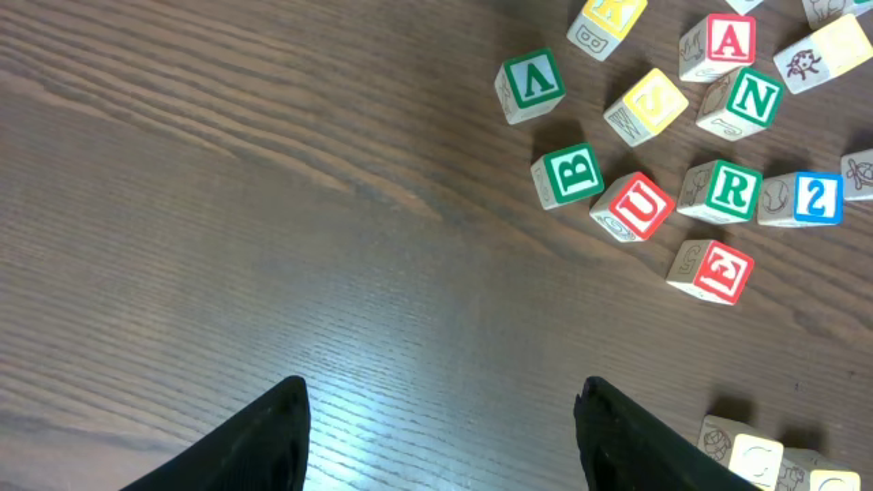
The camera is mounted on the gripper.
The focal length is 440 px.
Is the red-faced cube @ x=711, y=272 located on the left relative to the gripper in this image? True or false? false
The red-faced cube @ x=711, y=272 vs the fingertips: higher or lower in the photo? higher
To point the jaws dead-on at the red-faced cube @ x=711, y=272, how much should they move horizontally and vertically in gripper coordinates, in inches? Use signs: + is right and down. [6.3, 2.1]
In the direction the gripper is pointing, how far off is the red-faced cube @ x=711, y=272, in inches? 6.1
